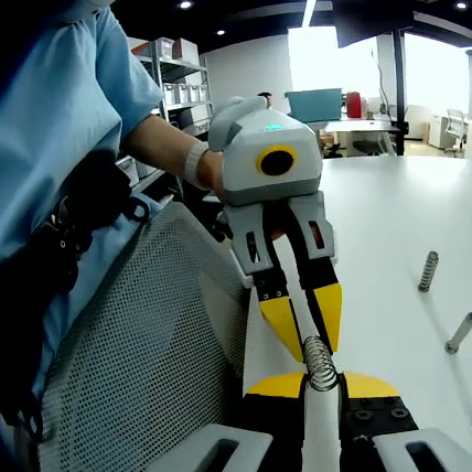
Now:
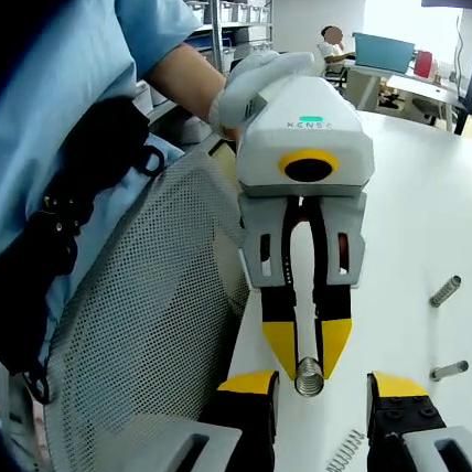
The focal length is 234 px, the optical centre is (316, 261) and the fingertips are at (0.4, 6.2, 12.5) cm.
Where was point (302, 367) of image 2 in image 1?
[307, 348]
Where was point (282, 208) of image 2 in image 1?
[260, 211]
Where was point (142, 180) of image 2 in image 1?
[132, 225]
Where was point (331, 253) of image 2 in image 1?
[307, 237]
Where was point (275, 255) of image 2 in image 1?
[260, 247]
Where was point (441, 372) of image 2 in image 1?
[454, 342]
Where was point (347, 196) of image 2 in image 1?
[308, 194]
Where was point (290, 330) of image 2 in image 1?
[287, 306]
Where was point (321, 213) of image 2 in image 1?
[291, 210]
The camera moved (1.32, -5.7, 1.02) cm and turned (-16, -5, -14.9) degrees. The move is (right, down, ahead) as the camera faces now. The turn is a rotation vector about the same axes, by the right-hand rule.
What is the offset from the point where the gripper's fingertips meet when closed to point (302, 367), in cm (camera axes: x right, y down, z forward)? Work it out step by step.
Same point in image 1: (307, 348)
Lens distortion: small
With the camera's turn undone = (307, 348) rotated by (16, 5, 14.9) degrees = (315, 277)
Parallax in y = 277 - 367 = -90 px
Pixels from centre = 277 - 261 = 16 px
Depth = (focal length * move down - pixels from centre * move ahead) / parallax = (234 * (-5.7) - 16 * 1.02) / (-90) = (-1333.8 - 16.32) / (-90) = -1350.12 / (-90) = 15.0 cm
Right of the camera: about -1.0 cm
Down from the camera: about 7.3 cm
Offset = (right, down, depth) - fingertips = (-1.0, 7.3, 15.0) - (0.4, 6.2, 12.5) = (-1.4, 1.1, 2.5) cm
Would the fingertips close on that exact spot? no
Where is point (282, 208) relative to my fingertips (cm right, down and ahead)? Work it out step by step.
Same point in image 1: (260, 211)
Lens distortion: small
With the camera's turn undone = (260, 211) rotated by (16, 5, 14.9) degrees = (301, 126)
Parallax in y = 126 - 208 = -82 px
Pixels from centre = 126 - 261 = -135 px
Depth = (focal length * move down - pixels from centre * move ahead) / parallax = (234 * (-5.7) - (-135) * 1.02) / (-82) = (-1333.8 - (-137.7)) / (-82) = -1196.1 / (-82) = 14.6 cm
Right of the camera = (x - centre x) * depth / focal length = (282 - 316) * 14.6 / 234 = -2.1 cm
Down from the camera = (y - centre y) * depth / focal length = (208 - 261) * 14.6 / 234 = -3.3 cm
Offset = (right, down, depth) - fingertips = (-2.1, -3.3, 14.6) - (0.4, 6.2, 12.5) = (-2.5, -9.5, 2.1) cm
Would the fingertips close on that exact spot? no
